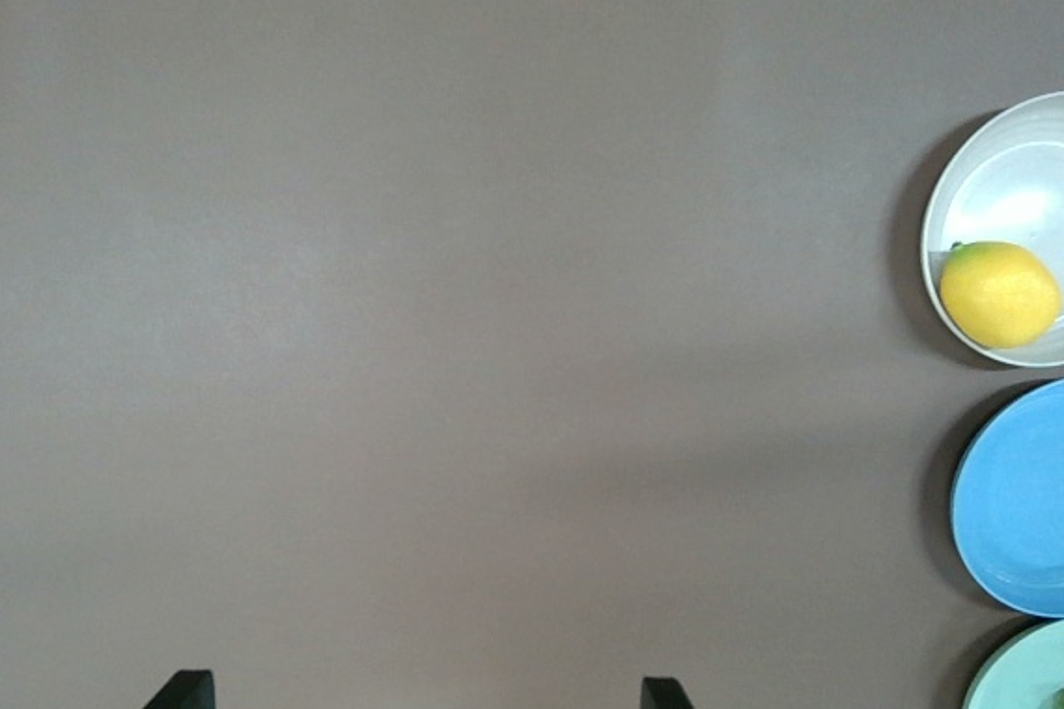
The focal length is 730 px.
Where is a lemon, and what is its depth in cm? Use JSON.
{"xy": [997, 293], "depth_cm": 53.0}
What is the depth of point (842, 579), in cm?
60.0
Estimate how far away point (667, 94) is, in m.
0.538
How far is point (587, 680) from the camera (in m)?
0.609
